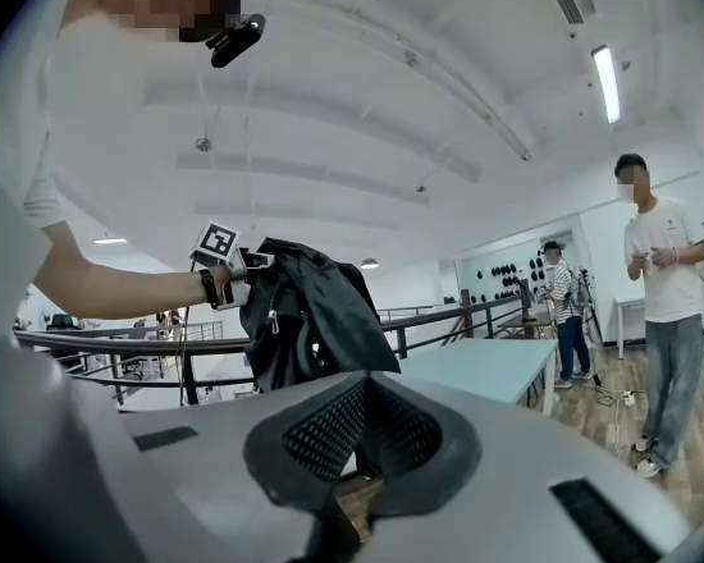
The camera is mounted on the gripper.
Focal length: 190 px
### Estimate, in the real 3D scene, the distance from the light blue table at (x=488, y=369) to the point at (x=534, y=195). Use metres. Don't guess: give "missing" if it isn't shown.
Roughly 3.68 m.

